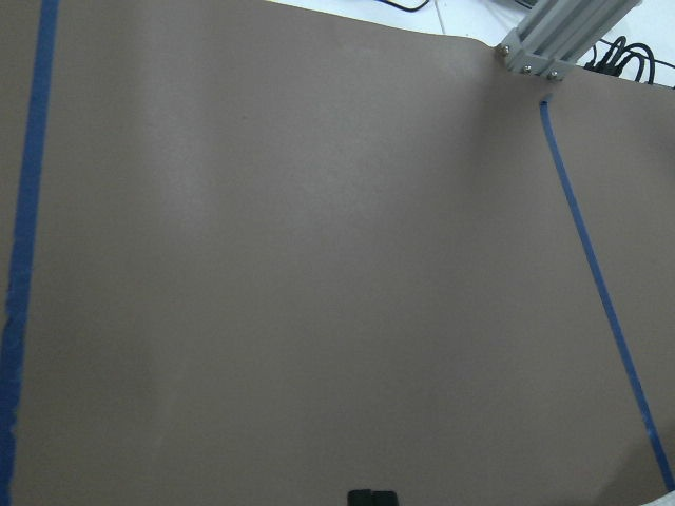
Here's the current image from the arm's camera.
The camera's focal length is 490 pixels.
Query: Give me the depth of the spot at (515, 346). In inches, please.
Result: About 14.6in.
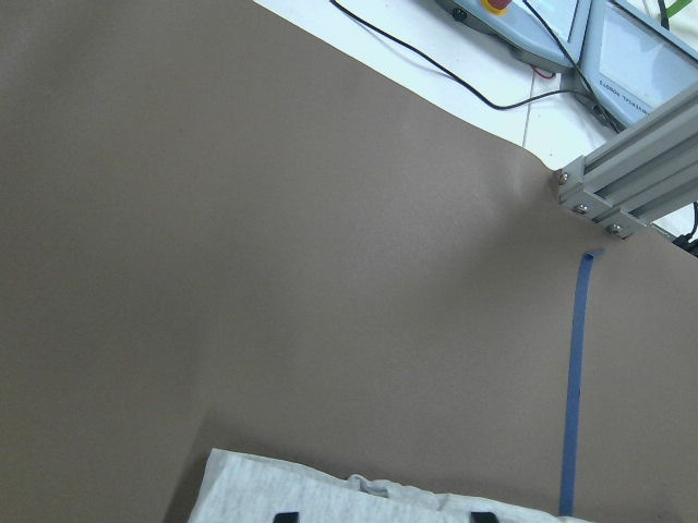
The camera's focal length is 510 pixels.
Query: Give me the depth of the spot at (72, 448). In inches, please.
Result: About 8.1in.
